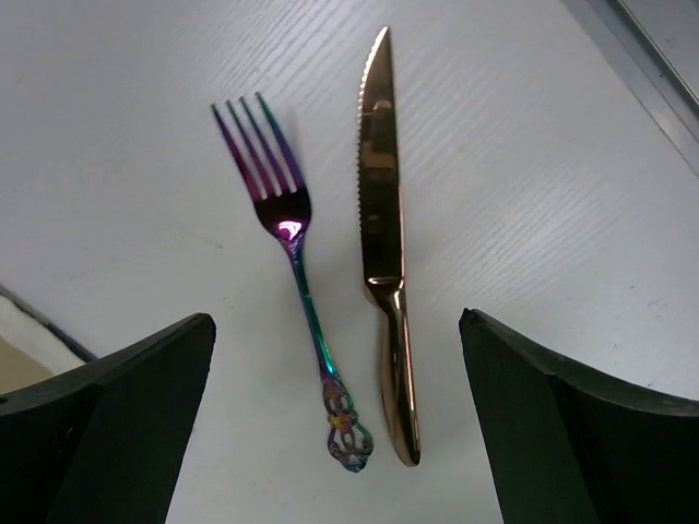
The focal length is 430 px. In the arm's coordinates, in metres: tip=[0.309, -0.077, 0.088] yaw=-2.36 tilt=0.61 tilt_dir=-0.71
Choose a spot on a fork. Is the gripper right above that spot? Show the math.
Fork: pixel (282, 207)
Spot straight below the gripper: (349, 269)
Gap right in the image ≈ -0.031 m
Gap up in the image ≈ 0.032 m
Image right, in the arm's axes = (cos(yaw), sin(yaw)) = (cos(-2.36), sin(-2.36)) = (-0.710, -0.704)
Image up, in the arm's axes = (-sin(yaw), cos(yaw)) = (0.704, -0.710)
Move = gap right × image right + gap up × image up = -0.031 × (-0.710, -0.704) + 0.032 × (0.704, -0.710) = (0.045, -0.001) m
Target = tip + move = (0.309, -0.077) + (0.045, -0.001) = (0.354, -0.078) m
Distance to move = √(0.045² + (-0.001)²) = 0.045 m
Lined up (within 0.02 m)? 0.045 ≥ 0.02, so no
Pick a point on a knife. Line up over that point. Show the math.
Knife: pixel (379, 180)
Spot straight below the gripper: (349, 269)
Gap right in the image ≈ 0.015 m
Gap up in the image ≈ 0.043 m
Image right, in the arm's axes = (cos(yaw), sin(yaw)) = (cos(-2.36), sin(-2.36)) = (-0.710, -0.704)
Image up, in the arm's axes = (-sin(yaw), cos(yaw)) = (0.704, -0.710)
Move = gap right × image right + gap up × image up = 0.015 × (-0.710, -0.704) + 0.043 × (0.704, -0.710) = (0.020, -0.041) m
Target = tip + move = (0.309, -0.077) + (0.020, -0.041) = (0.329, -0.118) m
Distance to move = √(0.020² + (-0.041)²) = 0.046 m
Lined up before the move (within 0.02 m)? 0.046 ≥ 0.02, so no
